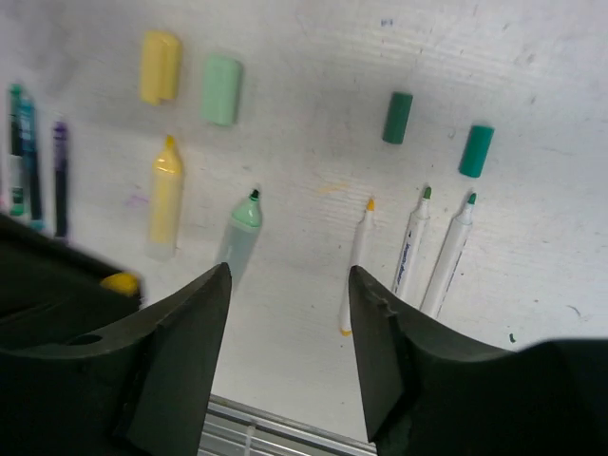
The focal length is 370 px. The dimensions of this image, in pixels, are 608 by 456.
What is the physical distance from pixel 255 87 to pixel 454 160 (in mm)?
139

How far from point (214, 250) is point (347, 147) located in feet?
0.447

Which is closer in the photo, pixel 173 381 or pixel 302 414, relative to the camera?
pixel 173 381

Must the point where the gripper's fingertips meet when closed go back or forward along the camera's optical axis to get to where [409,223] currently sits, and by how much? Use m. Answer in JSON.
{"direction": "forward", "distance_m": 0.107}

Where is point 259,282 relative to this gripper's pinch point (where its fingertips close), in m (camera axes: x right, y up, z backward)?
(-0.030, -0.024, -0.157)

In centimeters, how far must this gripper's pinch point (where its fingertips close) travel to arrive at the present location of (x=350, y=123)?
13.4

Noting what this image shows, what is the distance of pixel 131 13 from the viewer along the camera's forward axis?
0.248 meters

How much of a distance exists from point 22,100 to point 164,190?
13.8cm

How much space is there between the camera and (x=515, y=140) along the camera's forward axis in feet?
0.739

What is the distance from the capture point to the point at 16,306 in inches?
5.01

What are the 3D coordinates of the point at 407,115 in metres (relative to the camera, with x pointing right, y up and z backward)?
(0.063, 0.073, -0.228)

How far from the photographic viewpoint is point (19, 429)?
0.046 m

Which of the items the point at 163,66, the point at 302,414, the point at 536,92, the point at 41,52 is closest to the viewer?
the point at 536,92

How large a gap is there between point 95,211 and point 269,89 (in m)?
0.188

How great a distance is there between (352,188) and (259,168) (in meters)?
0.068

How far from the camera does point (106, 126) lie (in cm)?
28.4

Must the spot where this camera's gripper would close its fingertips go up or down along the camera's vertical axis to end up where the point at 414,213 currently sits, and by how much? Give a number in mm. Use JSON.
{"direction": "up", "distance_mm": 30}

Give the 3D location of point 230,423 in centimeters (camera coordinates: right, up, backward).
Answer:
(-7.8, -19.9, -38.8)

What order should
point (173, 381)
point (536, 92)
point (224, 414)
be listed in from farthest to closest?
1. point (224, 414)
2. point (536, 92)
3. point (173, 381)

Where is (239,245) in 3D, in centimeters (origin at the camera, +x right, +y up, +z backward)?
(-4.9, -0.9, -28.2)

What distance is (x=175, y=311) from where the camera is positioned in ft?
0.315

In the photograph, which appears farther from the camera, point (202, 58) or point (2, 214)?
point (202, 58)

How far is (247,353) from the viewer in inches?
13.35

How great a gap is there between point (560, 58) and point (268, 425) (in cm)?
38.3

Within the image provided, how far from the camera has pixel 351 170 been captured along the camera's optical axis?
255mm

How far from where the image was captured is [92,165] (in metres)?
0.300
